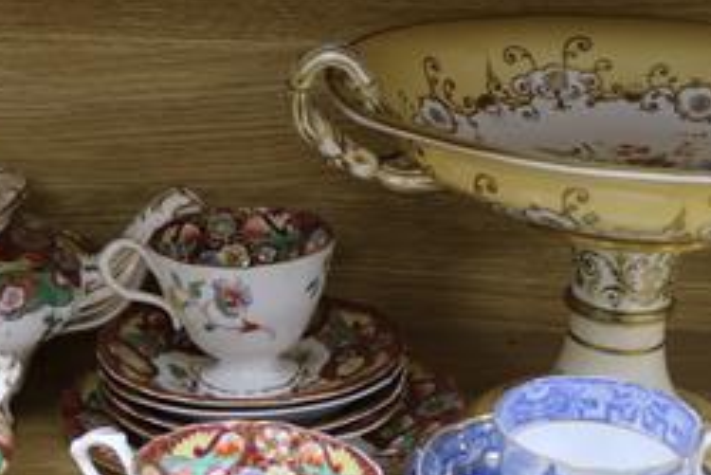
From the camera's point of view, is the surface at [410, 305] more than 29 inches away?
Yes.
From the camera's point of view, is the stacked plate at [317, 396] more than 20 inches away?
Yes.
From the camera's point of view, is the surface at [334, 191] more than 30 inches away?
Yes.
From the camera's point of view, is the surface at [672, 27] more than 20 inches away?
Yes.
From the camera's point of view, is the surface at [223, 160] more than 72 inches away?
No.
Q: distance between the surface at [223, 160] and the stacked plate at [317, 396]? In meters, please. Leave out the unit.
0.155
